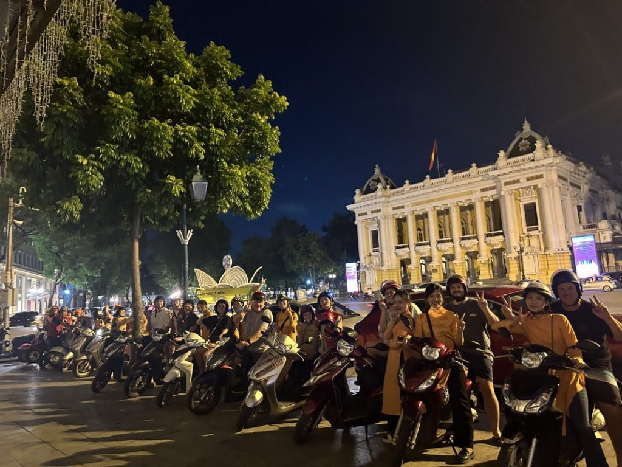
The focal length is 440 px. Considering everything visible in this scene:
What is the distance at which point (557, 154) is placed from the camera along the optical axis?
42.5m

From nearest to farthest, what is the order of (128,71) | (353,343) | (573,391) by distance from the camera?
(573,391), (353,343), (128,71)

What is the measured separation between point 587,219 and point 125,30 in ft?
162

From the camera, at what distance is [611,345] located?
4.86m

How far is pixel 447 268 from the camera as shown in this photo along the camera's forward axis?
51.8 metres

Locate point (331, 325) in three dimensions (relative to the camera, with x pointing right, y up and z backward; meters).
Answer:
(0.26, -1.16, -5.57)

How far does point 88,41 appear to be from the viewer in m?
5.06

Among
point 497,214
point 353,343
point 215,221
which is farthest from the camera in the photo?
point 497,214

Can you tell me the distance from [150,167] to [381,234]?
46.4 metres

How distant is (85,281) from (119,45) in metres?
24.2

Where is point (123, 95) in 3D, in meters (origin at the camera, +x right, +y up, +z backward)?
(-4.26, 3.13, -10.01)

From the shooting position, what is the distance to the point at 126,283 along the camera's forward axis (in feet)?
120

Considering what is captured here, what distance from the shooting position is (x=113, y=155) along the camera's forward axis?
948 centimetres

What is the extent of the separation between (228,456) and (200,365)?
301cm

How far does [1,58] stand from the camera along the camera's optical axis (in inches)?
218

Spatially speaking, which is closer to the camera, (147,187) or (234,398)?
(234,398)

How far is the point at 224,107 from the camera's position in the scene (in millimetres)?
10922

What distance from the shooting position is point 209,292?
55.1ft

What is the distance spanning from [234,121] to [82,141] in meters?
3.58

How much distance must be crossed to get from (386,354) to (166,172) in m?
7.98

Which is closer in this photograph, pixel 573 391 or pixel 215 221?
pixel 573 391

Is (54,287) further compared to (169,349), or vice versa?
(54,287)

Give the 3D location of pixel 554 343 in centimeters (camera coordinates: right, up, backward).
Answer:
(192, -86, -347)
